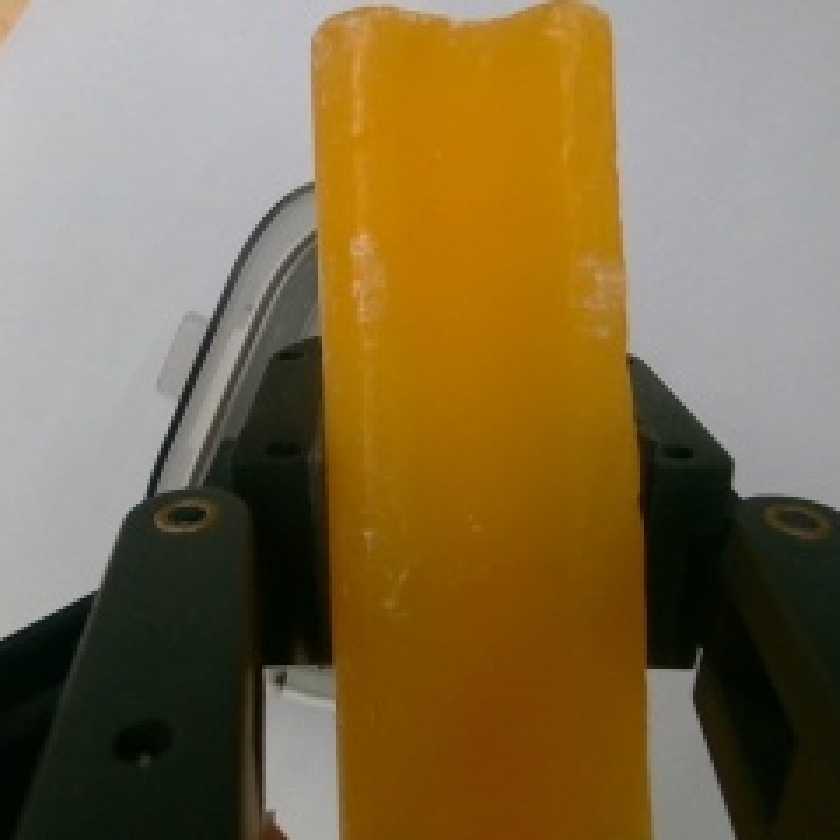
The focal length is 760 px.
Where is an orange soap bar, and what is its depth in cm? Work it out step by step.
Position in the image: (484, 481)
Opposite edges: (328, 431), (633, 420)
Size in the image = √((633 - 328)² + (431 - 420)²) = 305 px
True size ≈ 3.2 cm
Depth = focal length × true size / size in the image = 760 × 3.2 / 305 = 8.0 cm
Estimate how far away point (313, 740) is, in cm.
22.0
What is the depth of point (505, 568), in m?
0.077
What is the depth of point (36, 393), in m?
0.251
